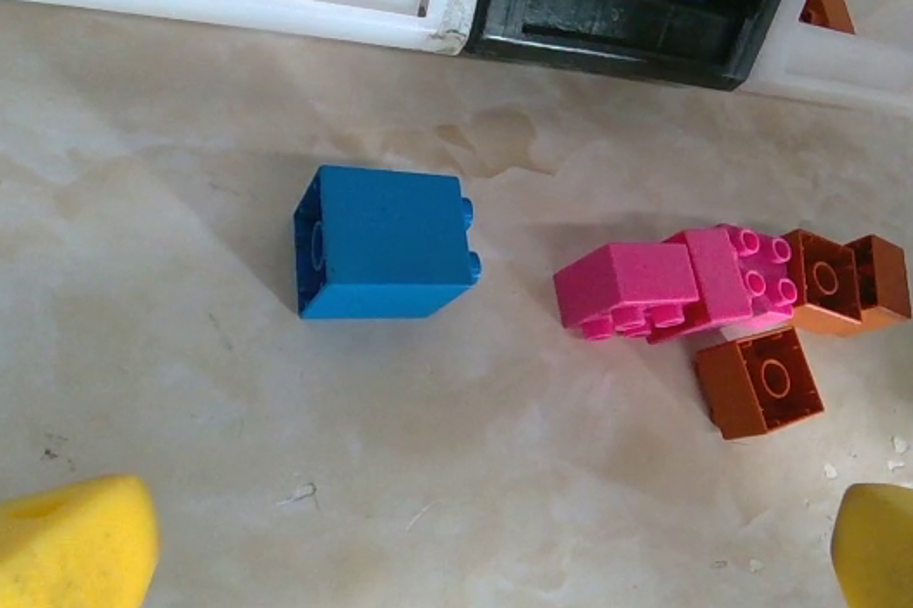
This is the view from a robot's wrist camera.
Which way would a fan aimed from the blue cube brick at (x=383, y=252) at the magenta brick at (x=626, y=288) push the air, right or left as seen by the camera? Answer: right
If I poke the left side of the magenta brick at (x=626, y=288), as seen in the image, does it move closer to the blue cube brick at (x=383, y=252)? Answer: no
